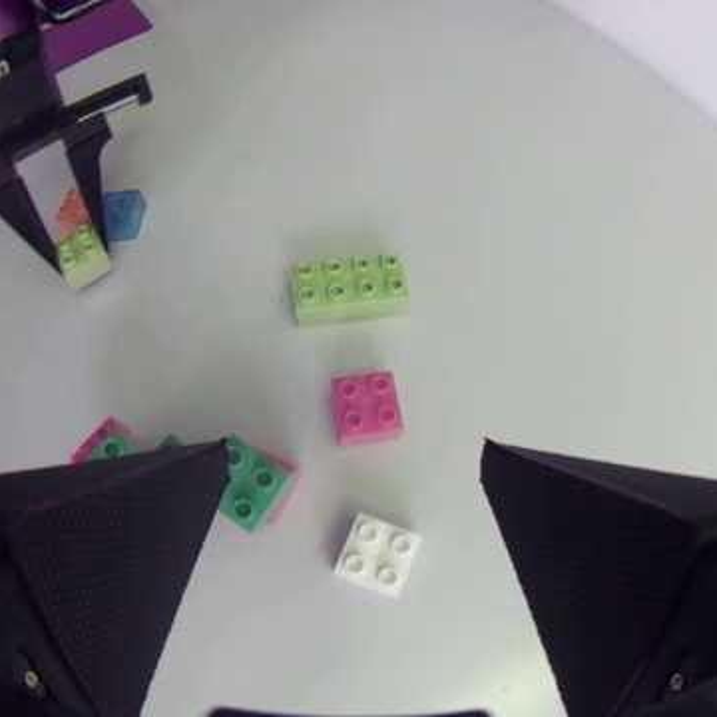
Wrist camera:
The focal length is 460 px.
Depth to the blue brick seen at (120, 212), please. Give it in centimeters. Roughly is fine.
27 cm.
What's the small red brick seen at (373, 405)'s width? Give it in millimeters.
33 mm.
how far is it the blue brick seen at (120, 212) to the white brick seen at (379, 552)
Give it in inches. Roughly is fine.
10 in.
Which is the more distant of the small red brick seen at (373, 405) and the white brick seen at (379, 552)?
The small red brick.
